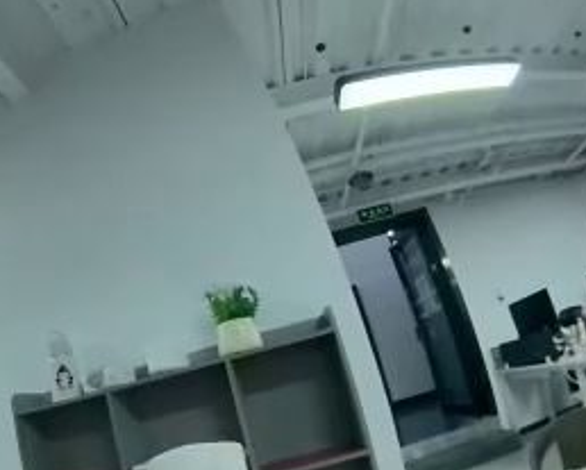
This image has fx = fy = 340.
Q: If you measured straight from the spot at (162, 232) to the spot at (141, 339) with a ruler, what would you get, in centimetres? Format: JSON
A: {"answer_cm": 32.6}
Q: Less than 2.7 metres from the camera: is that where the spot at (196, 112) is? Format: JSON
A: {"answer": true}
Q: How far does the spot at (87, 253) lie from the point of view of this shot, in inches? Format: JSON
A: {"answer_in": 37.6}
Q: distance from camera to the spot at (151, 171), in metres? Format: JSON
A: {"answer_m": 1.082}
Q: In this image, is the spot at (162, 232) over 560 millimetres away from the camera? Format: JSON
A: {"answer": true}
